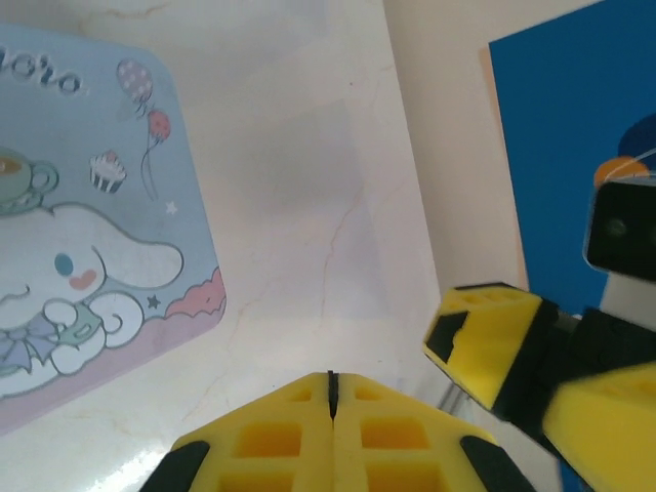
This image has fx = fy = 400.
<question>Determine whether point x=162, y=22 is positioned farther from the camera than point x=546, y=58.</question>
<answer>nope</answer>
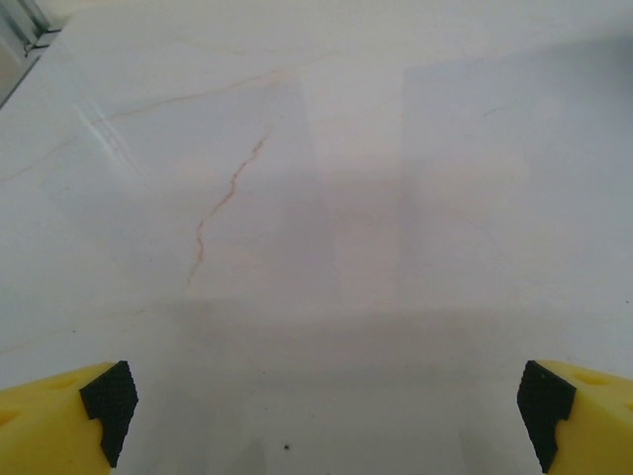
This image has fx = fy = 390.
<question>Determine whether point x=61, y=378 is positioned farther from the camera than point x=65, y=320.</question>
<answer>nope</answer>
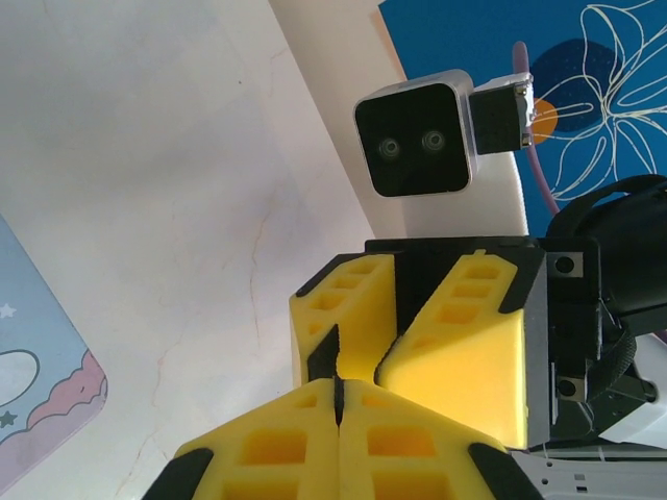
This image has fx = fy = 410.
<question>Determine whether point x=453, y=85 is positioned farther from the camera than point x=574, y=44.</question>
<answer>nope</answer>
